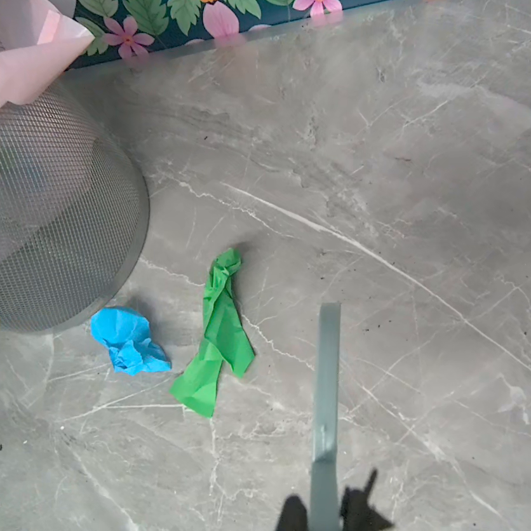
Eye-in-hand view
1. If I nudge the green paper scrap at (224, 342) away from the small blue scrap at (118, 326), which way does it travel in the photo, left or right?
right
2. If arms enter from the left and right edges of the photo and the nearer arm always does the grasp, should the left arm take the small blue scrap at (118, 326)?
yes
